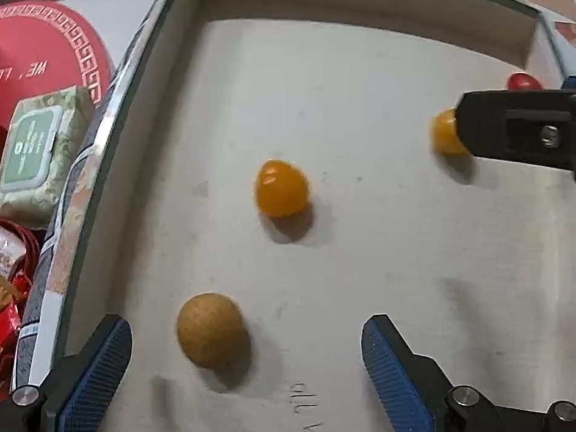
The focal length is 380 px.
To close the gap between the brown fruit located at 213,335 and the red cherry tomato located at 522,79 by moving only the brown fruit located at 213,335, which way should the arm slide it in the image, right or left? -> Right.
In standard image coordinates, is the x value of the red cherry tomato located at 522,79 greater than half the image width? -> Yes.
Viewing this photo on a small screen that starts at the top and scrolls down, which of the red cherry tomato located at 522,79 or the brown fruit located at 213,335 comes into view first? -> The red cherry tomato.
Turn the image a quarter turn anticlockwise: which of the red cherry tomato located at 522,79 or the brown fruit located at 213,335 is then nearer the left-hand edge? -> The red cherry tomato.
